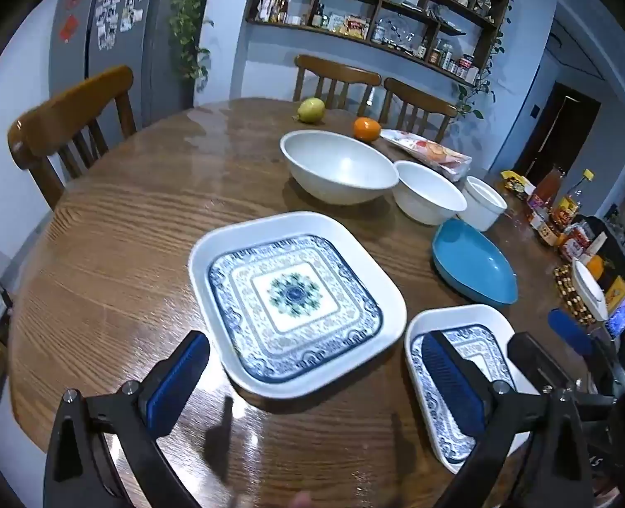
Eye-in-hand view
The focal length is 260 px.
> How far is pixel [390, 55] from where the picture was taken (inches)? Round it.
41in
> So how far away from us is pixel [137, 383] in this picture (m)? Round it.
0.07m
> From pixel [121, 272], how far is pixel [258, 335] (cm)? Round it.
14cm
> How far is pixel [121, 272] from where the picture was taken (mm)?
176mm
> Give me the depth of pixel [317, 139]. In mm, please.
316mm
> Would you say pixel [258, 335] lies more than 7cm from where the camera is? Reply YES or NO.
YES
